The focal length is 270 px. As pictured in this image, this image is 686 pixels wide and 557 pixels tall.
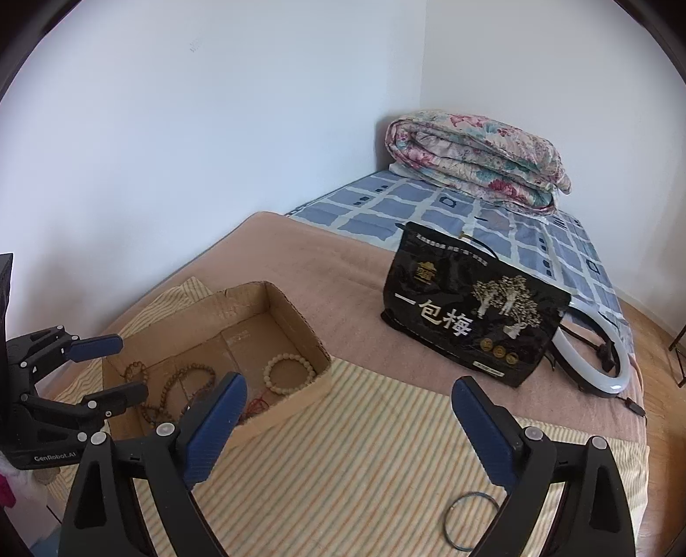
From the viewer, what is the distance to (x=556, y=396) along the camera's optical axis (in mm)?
275

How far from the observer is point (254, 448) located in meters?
0.23

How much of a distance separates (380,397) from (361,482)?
106mm

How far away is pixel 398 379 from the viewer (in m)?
0.31

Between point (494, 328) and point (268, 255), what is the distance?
1.352 feet

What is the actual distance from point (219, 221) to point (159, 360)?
0.34m

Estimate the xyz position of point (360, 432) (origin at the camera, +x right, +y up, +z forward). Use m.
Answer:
(0.019, -0.164, 0.255)

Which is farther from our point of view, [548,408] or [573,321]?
[573,321]

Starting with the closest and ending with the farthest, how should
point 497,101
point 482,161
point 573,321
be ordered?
point 573,321 → point 482,161 → point 497,101

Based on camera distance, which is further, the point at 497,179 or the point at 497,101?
the point at 497,101

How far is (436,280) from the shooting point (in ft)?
1.07

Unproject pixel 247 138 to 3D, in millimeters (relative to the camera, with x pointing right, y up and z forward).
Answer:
(-208, 312, 509)

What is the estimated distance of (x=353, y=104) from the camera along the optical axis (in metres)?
0.77

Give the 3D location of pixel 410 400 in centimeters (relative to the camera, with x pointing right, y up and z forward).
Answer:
(8.0, -14.2, 28.6)

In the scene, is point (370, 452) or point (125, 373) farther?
point (125, 373)

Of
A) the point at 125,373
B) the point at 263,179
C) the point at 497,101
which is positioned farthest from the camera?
the point at 497,101

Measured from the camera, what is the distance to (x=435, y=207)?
2.574 ft

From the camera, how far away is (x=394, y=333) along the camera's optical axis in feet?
1.22

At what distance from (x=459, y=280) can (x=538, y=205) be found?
81.4cm

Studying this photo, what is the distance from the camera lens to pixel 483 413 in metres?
0.07

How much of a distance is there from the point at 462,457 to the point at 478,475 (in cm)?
3.1

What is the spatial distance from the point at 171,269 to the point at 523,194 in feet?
3.65

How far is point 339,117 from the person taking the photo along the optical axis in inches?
29.12
